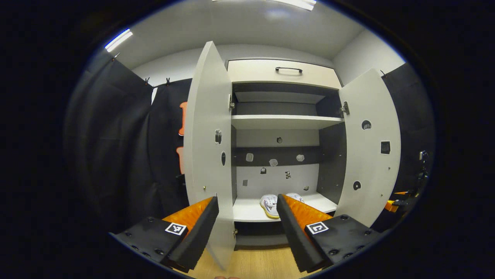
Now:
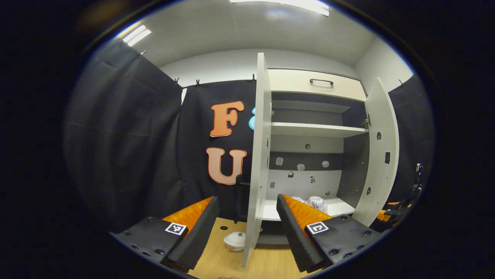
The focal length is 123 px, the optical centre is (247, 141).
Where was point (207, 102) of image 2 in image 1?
[176, 100]
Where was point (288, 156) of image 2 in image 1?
[258, 152]
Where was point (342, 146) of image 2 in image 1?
[317, 138]
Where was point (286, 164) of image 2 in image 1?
[257, 159]
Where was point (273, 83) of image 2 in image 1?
[235, 74]
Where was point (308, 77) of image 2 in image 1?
[274, 66]
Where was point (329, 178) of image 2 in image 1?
[306, 173]
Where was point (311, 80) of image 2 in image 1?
[277, 68]
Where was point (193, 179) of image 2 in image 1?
[167, 181]
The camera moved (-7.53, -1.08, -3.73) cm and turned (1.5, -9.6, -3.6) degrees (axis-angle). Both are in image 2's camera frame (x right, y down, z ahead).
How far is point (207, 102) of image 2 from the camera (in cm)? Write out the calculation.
In image 1: (176, 100)
Lens distortion: too large to triangulate
Depth by eye ≈ 103.3 cm
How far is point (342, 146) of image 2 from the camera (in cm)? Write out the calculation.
In image 1: (317, 138)
Lens distortion: too large to triangulate
Depth by eye ≈ 65.6 cm
